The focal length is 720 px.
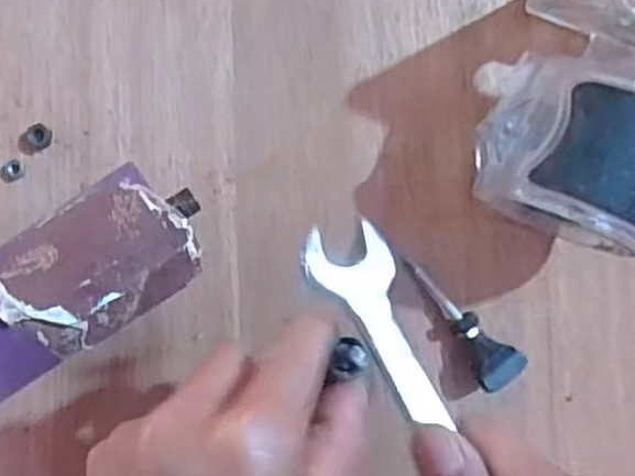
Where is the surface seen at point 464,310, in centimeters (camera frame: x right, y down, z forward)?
(6.8, 3.6, 38.7)

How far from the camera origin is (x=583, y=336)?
1.309ft

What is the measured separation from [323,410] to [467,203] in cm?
16.4

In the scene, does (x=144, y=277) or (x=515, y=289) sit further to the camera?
(x=515, y=289)

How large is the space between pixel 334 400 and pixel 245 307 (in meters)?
0.112

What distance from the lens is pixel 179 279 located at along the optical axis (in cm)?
31.9

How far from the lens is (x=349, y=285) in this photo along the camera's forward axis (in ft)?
0.899

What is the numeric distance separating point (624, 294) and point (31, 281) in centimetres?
28.7

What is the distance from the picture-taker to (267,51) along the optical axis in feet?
1.233

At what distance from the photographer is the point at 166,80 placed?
1.208 feet

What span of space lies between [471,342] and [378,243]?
0.382 ft

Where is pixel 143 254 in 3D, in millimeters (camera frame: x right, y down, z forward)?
(-75, 7, 301)

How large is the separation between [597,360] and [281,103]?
19.8 centimetres

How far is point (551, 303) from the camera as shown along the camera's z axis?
1.305ft

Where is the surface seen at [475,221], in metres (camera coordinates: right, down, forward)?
(0.073, -0.008, 0.392)

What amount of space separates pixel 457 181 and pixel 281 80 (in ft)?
0.332

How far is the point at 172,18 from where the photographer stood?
36.9cm

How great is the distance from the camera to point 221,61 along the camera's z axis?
1.224 feet

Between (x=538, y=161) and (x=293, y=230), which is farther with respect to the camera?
(x=293, y=230)

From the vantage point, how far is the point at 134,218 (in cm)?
30.1

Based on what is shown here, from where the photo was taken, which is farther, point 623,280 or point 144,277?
point 623,280
